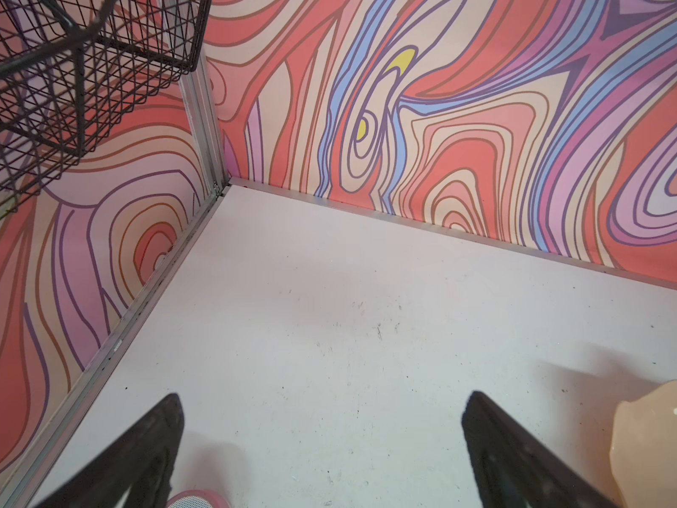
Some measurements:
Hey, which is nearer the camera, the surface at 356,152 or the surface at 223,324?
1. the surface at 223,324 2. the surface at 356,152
1
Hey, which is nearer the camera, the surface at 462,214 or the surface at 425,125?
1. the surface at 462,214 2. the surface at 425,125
2
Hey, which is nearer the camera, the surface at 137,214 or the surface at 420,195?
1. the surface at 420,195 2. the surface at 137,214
2
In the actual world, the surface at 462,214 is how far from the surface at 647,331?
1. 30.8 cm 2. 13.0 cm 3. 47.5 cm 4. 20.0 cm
1
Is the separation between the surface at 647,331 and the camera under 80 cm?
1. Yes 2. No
1
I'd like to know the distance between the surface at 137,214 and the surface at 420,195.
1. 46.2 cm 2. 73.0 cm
1
